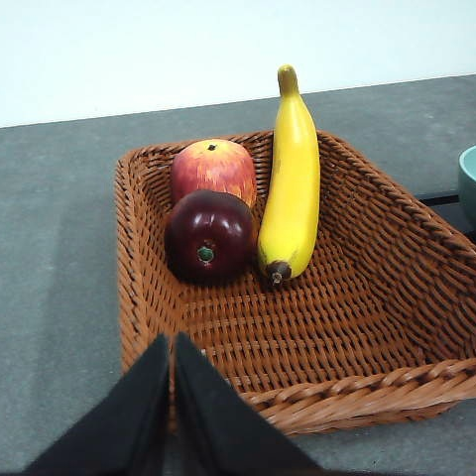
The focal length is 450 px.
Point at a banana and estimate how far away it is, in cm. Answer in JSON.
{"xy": [287, 238], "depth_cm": 29.1}
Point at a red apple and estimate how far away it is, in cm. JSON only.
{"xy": [214, 164], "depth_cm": 33.7}
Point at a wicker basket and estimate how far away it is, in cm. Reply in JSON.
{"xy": [368, 339], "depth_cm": 26.5}
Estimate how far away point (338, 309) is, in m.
0.288
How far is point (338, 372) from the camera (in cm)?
24.7
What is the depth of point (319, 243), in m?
0.351
